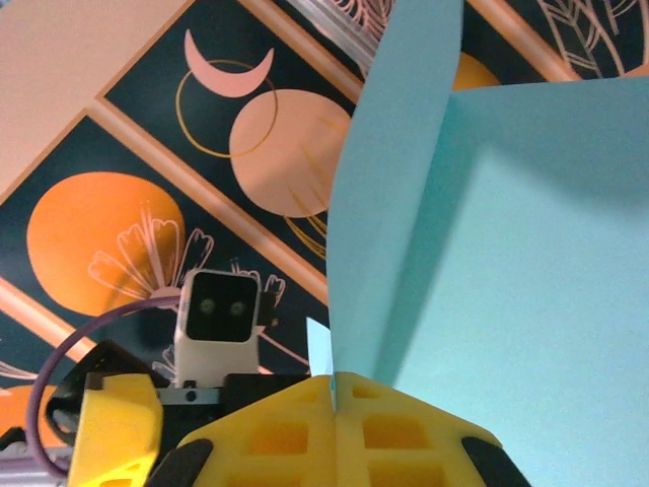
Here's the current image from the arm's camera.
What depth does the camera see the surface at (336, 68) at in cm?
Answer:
Maybe 80.0 centimeters.
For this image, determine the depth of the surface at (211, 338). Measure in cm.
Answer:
I'd say 24.5 centimeters.
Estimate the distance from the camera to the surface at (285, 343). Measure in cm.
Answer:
76.7 centimeters from the camera.
